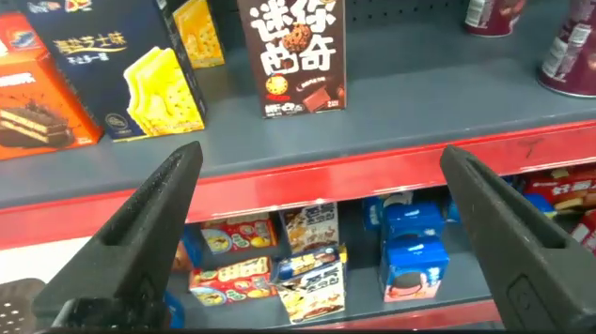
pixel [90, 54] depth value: 26.9 cm.
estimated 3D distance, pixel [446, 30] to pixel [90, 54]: 45.3 cm.
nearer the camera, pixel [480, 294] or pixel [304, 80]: Pixel [304, 80].
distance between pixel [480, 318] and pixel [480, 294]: 7.1 cm.
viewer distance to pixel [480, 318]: 61.9 cm.
